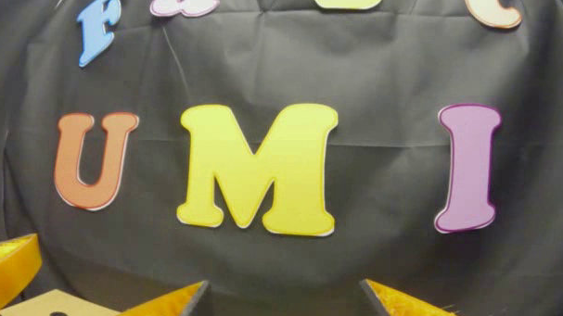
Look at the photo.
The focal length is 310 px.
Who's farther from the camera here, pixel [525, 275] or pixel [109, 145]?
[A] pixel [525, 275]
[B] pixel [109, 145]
[B] pixel [109, 145]
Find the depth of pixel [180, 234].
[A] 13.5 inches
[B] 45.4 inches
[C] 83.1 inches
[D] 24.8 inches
[D] 24.8 inches
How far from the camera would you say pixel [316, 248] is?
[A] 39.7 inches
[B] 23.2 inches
[B] 23.2 inches
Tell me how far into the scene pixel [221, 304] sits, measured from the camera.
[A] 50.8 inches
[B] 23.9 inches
[B] 23.9 inches
